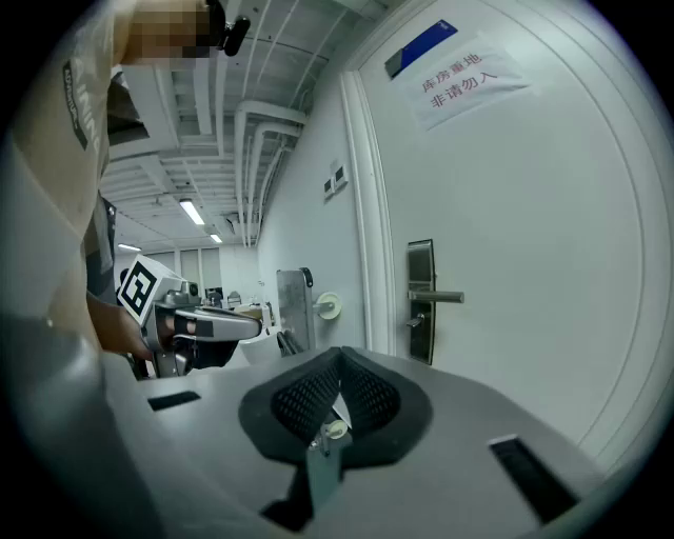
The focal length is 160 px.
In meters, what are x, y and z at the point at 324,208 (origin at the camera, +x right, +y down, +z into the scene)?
(-0.070, -0.312, 0.816)

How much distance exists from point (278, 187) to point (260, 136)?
0.872 meters

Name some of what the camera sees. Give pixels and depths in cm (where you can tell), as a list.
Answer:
- key (417, 321): 36.5 cm
- paper notice (464, 78)

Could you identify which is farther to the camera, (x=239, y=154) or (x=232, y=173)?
(x=232, y=173)

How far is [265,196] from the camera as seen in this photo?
262.0 centimetres

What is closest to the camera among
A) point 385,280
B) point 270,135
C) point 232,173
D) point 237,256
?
point 385,280

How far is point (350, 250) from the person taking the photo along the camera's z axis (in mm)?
645

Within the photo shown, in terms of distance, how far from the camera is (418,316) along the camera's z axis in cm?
38.1

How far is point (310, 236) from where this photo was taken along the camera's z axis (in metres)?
1.014

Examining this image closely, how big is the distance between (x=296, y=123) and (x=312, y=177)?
69.3cm

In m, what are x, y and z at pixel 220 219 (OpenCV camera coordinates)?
(-3.002, -1.231, 3.440)

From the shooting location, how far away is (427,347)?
357 millimetres

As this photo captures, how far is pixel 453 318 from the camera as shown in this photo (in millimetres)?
309

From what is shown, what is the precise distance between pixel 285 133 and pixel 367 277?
4.629 feet

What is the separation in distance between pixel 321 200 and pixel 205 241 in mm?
4970

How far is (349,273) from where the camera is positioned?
2.163ft

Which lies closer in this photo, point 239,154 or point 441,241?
point 441,241

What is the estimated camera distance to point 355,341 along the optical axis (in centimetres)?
64.6
